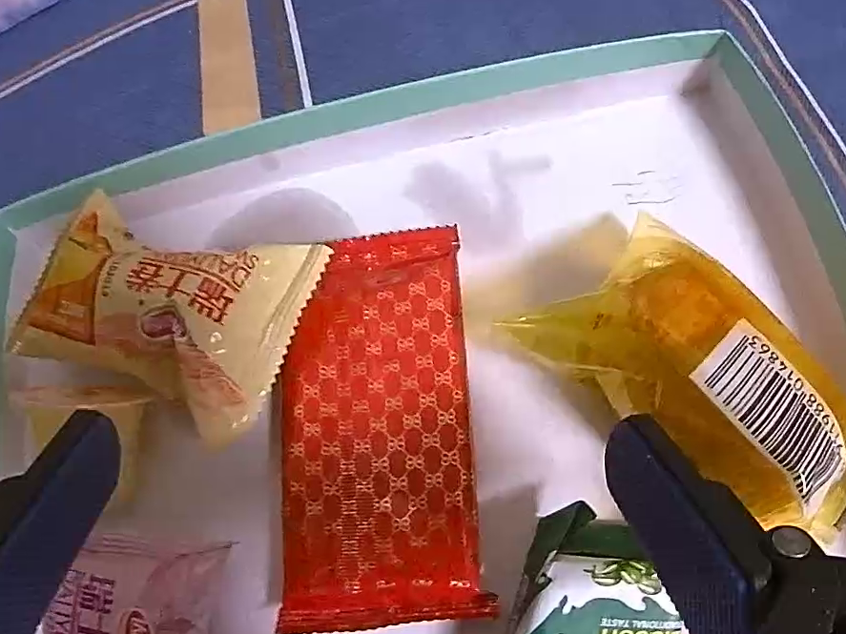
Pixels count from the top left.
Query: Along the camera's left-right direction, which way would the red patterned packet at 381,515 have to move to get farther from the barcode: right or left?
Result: left
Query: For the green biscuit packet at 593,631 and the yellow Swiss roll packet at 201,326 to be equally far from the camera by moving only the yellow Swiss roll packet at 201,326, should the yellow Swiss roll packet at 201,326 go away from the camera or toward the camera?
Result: toward the camera
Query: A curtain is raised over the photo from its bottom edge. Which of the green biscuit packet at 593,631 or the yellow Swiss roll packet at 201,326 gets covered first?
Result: the green biscuit packet
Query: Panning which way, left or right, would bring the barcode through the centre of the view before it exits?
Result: right
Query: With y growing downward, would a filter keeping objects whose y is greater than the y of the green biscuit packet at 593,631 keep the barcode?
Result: no
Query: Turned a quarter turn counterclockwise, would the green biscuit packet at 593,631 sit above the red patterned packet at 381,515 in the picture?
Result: yes
